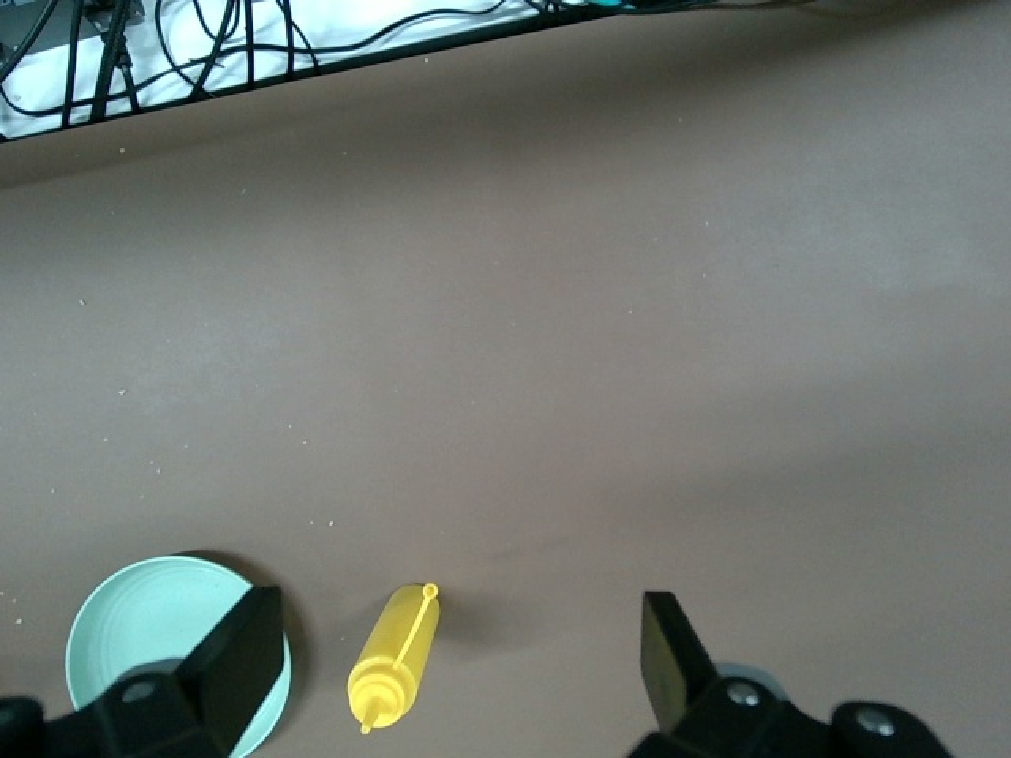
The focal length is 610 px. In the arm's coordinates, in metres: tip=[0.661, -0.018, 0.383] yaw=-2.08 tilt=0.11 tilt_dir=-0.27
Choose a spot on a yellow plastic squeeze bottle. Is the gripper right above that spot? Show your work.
Yellow plastic squeeze bottle: pixel (384, 679)
Where the gripper would land: (504, 444)
Gap right in the picture ≈ -0.079 m
Gap up in the picture ≈ -0.140 m
Picture right, in the arm's axes = (cos(yaw), sin(yaw)) = (cos(-2.08), sin(-2.08)) = (-0.487, -0.873)
Picture up, in the arm's axes = (-sin(yaw), cos(yaw)) = (0.873, -0.487)
Move = gap right × picture right + gap up × picture up = -0.079 × (-0.487, -0.873) + (-0.140) × (0.873, -0.487) = (-0.084, 0.137) m
New position = tip + move = (0.661, -0.018) + (-0.084, 0.137) = (0.577, 0.119) m
Distance to move = √((-0.084)² + 0.137²) = 0.161 m
Lined up (within 0.02 m)? 0.161 ≥ 0.02, so no
